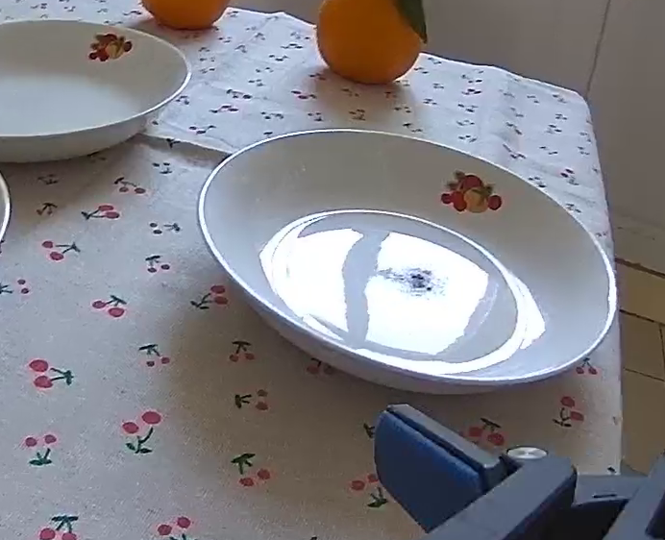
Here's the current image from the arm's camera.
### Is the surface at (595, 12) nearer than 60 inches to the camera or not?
yes

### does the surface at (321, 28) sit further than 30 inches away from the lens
no

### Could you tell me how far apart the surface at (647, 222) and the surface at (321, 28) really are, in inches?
37 inches

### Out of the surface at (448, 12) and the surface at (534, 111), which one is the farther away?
the surface at (448, 12)

